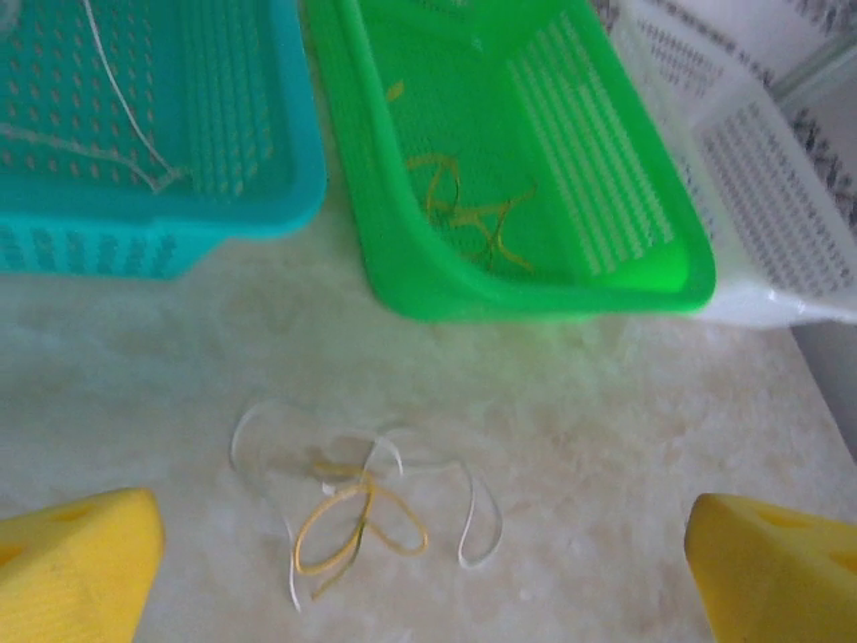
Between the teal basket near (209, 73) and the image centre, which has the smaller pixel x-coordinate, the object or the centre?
the object

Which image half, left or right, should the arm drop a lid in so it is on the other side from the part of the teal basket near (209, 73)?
right

